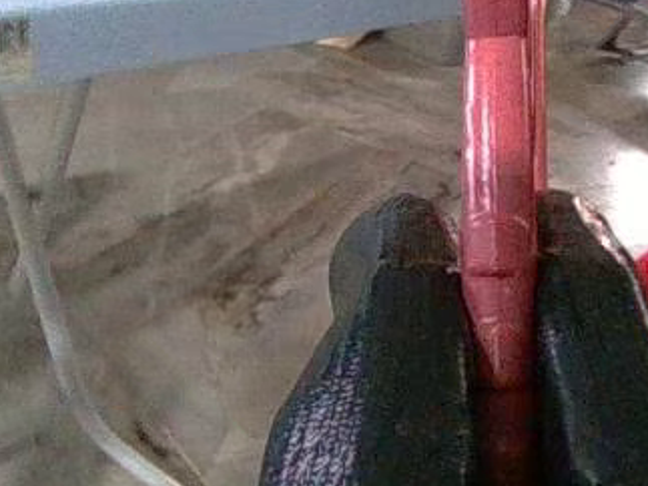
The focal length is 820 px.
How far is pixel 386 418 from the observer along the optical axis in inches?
2.41

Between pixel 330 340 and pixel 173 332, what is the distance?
1.193 metres

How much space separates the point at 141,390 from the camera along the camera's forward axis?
45.07 inches

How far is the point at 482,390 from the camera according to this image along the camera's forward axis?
7.0 centimetres

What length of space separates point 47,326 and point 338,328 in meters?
0.891

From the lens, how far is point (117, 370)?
1170 millimetres

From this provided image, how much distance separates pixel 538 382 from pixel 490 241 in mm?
13

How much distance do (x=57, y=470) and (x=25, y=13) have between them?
30.66 inches

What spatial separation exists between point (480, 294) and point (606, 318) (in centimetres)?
1.1

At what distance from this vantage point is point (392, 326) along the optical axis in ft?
0.224

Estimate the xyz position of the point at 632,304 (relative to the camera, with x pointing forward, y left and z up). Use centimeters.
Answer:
(6.9, -2.7, -0.5)

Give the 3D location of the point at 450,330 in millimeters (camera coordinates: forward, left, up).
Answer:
(68, -11, -7)

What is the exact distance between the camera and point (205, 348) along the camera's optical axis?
1.220 meters

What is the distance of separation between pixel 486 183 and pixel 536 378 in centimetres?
1.8

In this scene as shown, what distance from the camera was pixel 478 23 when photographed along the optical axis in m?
0.075

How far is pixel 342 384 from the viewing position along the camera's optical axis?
0.213 ft

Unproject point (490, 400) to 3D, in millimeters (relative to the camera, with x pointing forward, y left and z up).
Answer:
(70, -14, -13)

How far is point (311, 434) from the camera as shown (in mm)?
63
